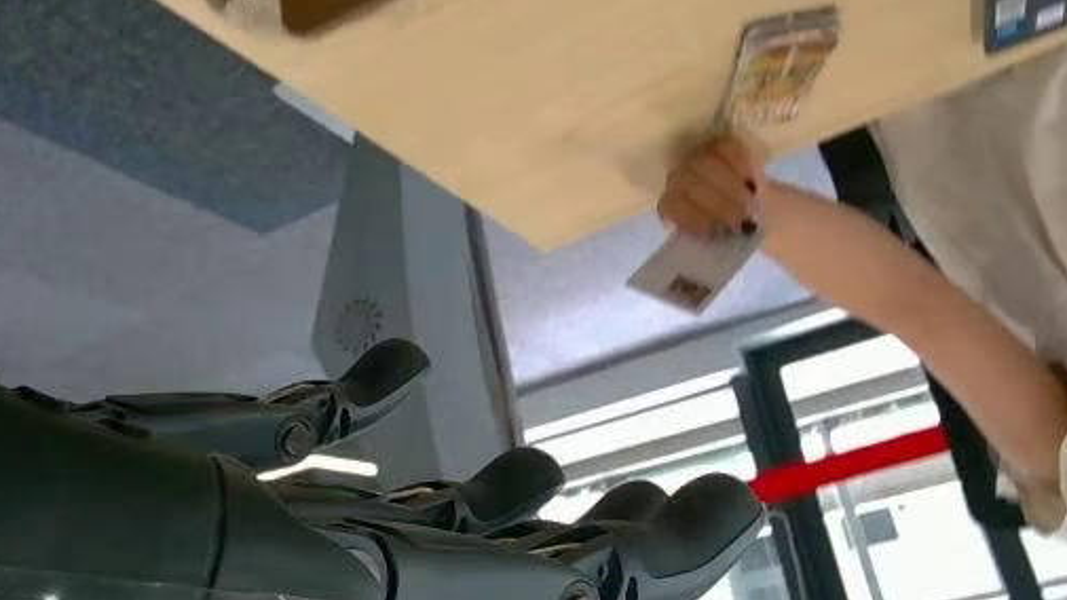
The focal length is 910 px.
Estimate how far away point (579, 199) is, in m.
0.662
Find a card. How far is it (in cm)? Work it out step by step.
Pixel: (687, 271)
Edge pixels: (669, 238), (724, 288)
Apparent size = √((724 - 669)² + (288 - 238)²) = 74 px
Actual size ≈ 4.9 cm
Depth = focal length · actual size / apparent size = 910 · 4.9 / 74 = 60.3 cm
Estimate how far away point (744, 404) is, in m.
3.855
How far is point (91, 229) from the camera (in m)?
2.042
